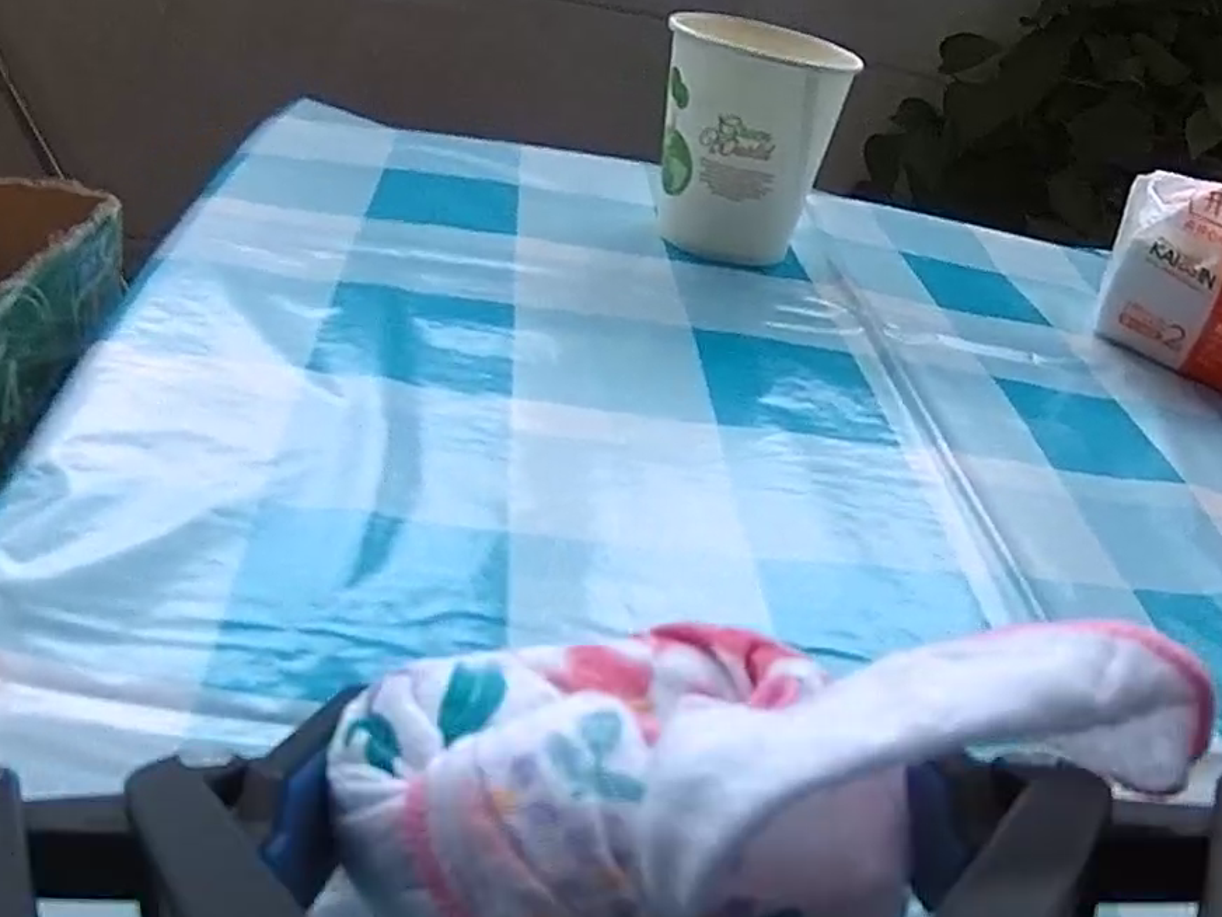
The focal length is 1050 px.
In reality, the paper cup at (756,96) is 5.8 centimeters wide.
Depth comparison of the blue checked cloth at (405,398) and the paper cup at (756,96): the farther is the paper cup.
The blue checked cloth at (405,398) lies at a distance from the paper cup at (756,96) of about 17.5 centimeters.
